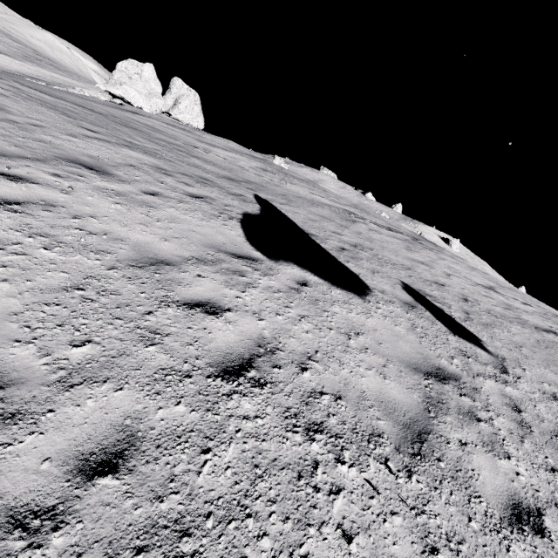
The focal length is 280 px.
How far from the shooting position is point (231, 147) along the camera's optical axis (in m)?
33.9

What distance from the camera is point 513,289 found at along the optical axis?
1642cm

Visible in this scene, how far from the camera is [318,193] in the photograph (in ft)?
63.4

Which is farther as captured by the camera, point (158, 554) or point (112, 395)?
point (112, 395)

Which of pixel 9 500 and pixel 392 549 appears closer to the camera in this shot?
pixel 9 500

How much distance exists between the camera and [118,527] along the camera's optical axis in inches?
64.9

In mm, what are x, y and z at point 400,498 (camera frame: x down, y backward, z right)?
(1959, -2492, 1086)

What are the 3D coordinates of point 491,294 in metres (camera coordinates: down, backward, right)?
(0.66, -12.02, 9.15)

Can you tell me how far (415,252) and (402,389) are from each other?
37.0 ft

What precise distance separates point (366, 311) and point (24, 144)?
26.6 ft

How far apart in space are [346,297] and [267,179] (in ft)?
41.1

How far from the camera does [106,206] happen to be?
508cm

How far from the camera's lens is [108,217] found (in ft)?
15.6

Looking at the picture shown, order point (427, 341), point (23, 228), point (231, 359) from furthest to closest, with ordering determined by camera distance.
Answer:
point (427, 341)
point (23, 228)
point (231, 359)

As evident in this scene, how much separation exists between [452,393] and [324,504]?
10.2ft

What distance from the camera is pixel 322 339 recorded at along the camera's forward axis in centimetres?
414

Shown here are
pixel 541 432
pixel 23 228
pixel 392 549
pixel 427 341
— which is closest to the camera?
pixel 392 549

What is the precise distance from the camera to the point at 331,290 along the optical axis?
5805mm

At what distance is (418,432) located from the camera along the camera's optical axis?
3.28 metres

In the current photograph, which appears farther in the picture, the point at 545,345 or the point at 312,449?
the point at 545,345

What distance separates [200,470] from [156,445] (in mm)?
383

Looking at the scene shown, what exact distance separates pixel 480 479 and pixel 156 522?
10.8 feet

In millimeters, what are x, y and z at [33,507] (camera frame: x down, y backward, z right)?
(1302, -1587, -1396)
